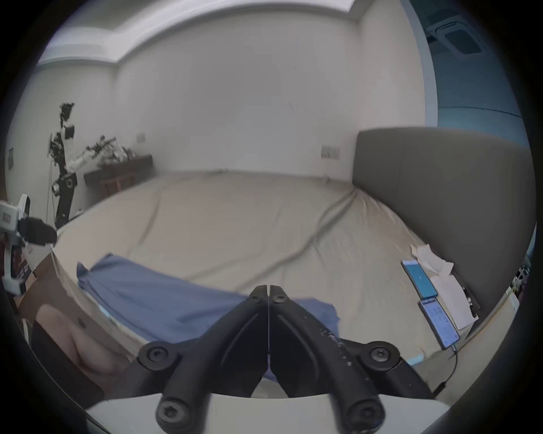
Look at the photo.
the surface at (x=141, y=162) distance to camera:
136.9cm
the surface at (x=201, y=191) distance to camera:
93.6cm
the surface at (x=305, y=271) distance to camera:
39.3cm
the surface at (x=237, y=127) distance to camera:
133.2cm
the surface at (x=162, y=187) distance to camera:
102.0cm
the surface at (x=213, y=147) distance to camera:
143.5cm
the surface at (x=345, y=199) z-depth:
90.3cm
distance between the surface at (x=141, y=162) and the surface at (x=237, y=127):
117.9cm
